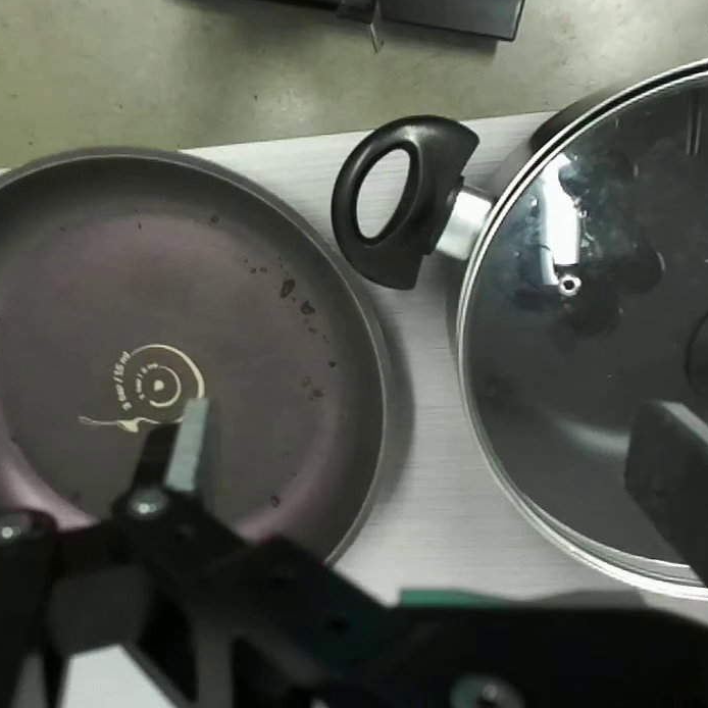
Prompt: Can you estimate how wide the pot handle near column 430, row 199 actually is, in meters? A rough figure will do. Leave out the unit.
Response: 0.06

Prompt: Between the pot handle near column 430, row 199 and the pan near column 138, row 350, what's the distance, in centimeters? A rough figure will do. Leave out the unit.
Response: 24

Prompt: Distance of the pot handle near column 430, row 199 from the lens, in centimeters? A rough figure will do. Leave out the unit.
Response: 35

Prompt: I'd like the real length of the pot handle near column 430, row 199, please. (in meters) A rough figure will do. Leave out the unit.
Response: 0.08

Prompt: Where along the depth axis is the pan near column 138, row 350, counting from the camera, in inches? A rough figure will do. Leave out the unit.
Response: 20

